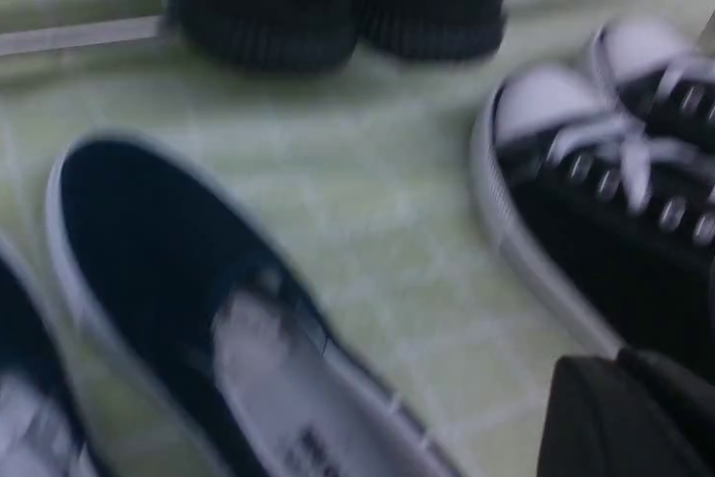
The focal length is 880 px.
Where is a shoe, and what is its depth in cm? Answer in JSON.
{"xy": [189, 299], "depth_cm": 35.0}
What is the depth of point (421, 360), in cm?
41.3
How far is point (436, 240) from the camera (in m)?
0.471
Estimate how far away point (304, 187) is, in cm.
48.5
